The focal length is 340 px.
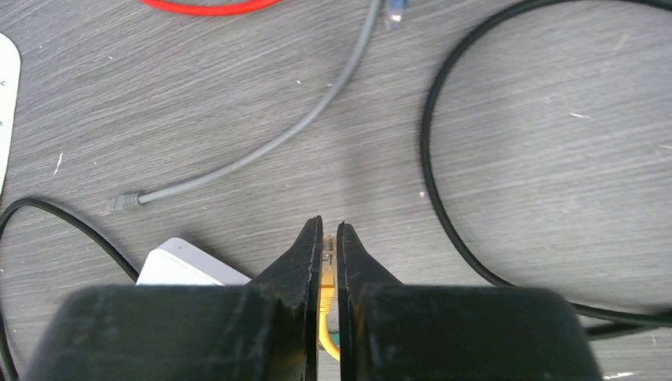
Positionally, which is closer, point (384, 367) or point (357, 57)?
point (384, 367)

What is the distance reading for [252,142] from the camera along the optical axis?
24.2cm

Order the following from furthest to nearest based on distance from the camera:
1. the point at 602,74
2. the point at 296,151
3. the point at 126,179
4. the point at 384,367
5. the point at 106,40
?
the point at 126,179 > the point at 106,40 > the point at 296,151 > the point at 602,74 > the point at 384,367

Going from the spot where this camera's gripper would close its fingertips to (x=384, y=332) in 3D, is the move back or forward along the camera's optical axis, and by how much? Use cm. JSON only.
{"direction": "back", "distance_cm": 11.8}

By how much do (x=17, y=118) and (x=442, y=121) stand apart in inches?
14.02

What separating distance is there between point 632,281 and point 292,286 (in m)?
0.219

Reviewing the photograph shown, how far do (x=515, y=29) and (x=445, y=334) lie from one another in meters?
0.202

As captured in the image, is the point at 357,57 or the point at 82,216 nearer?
the point at 357,57

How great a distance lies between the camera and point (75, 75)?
0.270 m

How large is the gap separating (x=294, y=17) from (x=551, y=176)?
18.2cm

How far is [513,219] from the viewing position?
0.207m

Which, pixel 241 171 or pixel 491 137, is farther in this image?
pixel 241 171

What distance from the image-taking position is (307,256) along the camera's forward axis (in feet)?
0.336

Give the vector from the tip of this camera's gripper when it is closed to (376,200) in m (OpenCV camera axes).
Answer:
(0.028, -0.011, 0.078)

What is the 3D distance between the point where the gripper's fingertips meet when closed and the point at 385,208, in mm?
85

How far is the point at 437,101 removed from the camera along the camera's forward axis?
0.666 ft

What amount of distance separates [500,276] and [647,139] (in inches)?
4.27

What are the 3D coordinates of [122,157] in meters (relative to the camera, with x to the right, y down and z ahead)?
(-0.175, -0.028, 0.276)

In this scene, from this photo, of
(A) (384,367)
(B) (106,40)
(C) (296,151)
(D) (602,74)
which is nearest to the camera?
(A) (384,367)

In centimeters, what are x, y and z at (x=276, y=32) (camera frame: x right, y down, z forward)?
(-4.0, -10.2, 21.9)

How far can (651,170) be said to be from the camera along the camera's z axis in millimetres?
183

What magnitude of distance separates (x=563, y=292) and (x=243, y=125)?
23.4cm

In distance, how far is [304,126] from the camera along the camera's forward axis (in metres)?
0.224

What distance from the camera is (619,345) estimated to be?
208mm

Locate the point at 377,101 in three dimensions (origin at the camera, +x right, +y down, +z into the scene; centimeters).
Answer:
(2.5, -5.6, 21.2)

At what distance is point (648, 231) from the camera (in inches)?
7.46

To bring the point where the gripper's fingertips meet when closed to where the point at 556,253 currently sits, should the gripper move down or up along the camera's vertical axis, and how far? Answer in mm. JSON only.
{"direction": "down", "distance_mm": 21}
